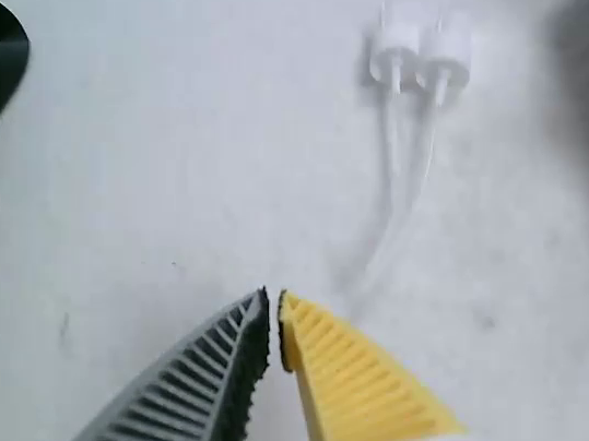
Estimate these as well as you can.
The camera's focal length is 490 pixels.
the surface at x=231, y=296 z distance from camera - 23.6 centimeters
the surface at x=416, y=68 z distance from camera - 24.5 centimeters
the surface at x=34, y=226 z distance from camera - 31.6 centimeters
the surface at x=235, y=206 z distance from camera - 26.0 centimeters
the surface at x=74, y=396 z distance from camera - 24.4 centimeters
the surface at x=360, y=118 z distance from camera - 25.2 centimeters
